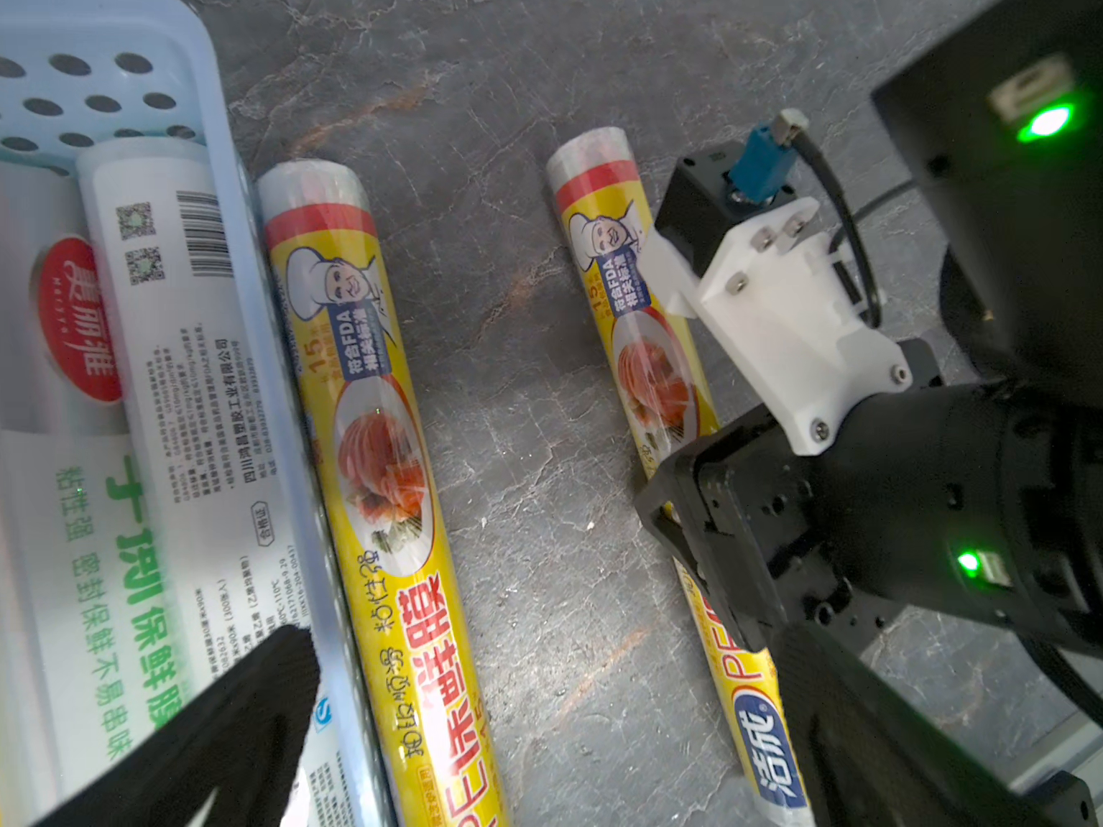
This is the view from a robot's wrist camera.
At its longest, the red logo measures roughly 4.7 centimetres.
